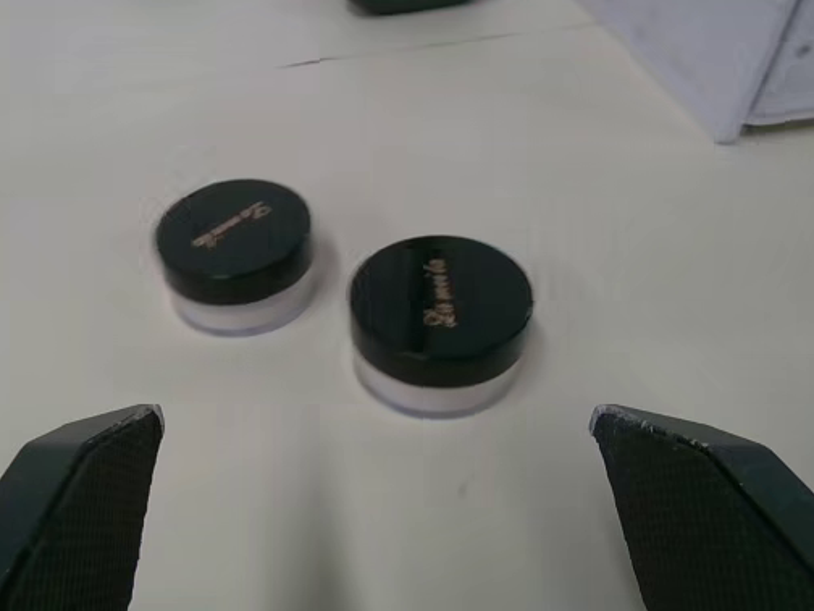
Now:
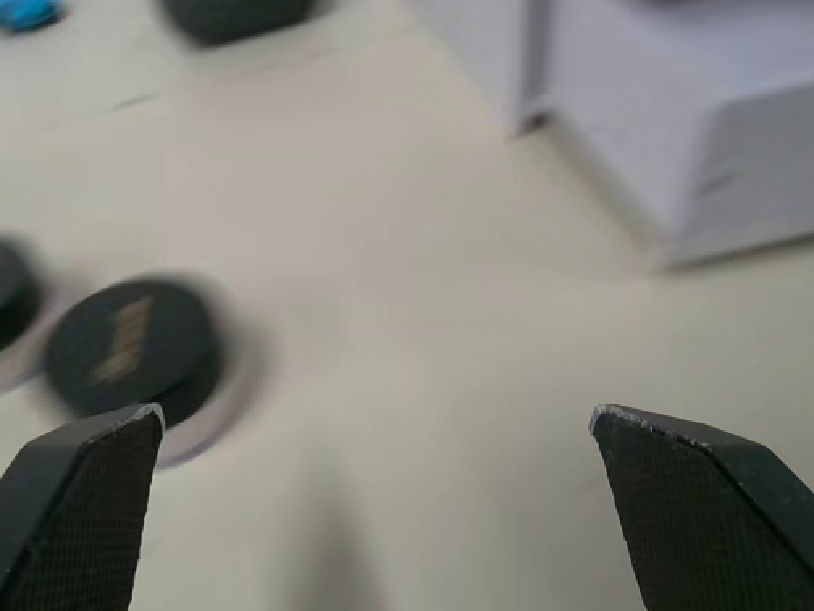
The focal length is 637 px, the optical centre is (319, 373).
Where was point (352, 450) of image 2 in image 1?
hidden
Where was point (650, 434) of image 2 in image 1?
on the gripper
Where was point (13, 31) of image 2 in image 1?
out of view
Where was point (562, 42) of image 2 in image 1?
[800, 70]
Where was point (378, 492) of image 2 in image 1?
hidden
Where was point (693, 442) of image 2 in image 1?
on the gripper
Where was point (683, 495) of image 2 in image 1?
on the gripper
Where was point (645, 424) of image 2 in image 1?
on the gripper
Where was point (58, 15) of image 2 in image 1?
out of view
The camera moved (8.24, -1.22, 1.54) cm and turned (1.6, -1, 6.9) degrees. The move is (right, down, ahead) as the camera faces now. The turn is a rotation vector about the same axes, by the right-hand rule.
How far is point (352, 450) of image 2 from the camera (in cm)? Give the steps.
Same point in image 1: hidden, so can't triangulate
Estimated depth ≈ 15.9 cm
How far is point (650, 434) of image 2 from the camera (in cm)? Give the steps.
Same point in image 1: it moves with the camera, so can't triangulate
Estimated depth ≈ 8.6 cm
